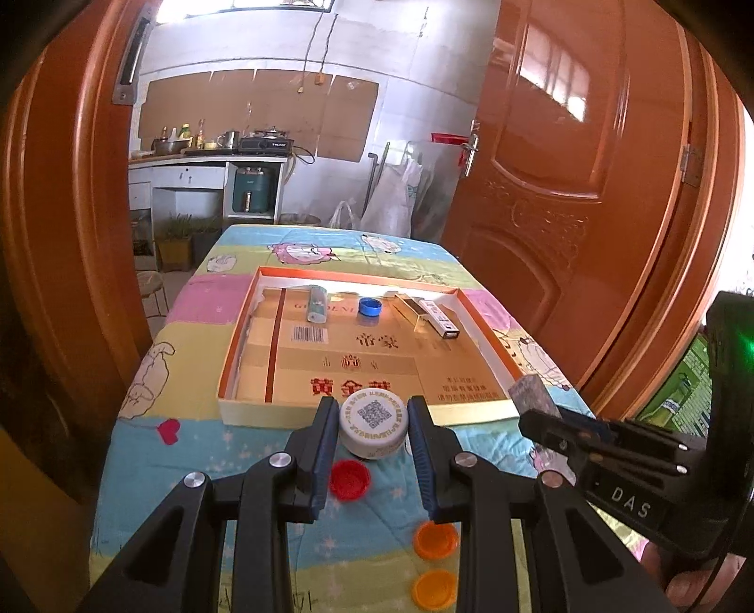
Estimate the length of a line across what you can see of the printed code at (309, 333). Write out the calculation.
Physical span ≈ 3.8 cm
Opposite edges: (292, 333), (327, 335)
Apparent span = √((327 - 292)² + (335 - 333)²) = 35 px
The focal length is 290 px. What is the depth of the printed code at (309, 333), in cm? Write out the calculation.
Depth = focal length × physical span / apparent span = 290 × 3.8 / 35 = 31.5 cm
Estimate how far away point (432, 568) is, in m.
0.143
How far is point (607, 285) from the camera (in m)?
0.485
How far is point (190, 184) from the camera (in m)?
1.250
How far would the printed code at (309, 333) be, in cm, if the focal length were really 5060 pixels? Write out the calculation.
Depth = focal length × physical span / apparent span = 5060 × 3.8 / 35 = 549.4 cm
